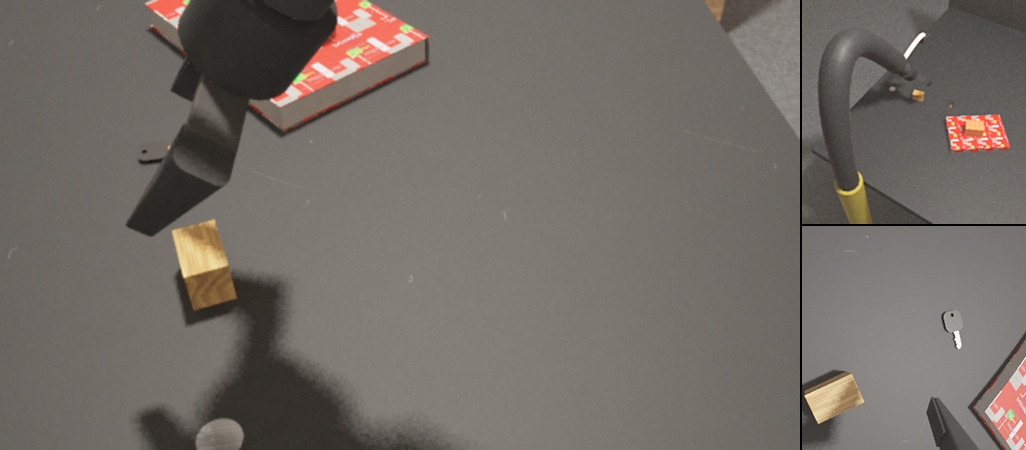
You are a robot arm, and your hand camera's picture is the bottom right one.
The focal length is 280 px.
Query: Work out how far the key at (953,325) is from the camera's viewpoint. Measure in millimetres.
Result: 288 millimeters
Query: Work out how far the block at (833,396) is from the camera's viewpoint. Measure in millimetres.
Result: 214 millimeters
Query: Work out how far point (983,418) is from the camera's viewpoint. Measure in millimetres.
Result: 303 millimeters
Query: Work out how far point (1014,433) is from the camera's viewpoint. Measure in millimetres.
Result: 294 millimeters
Query: Work out how far point (1012,425) is from the camera's viewpoint. Measure in millimetres.
Result: 293 millimeters
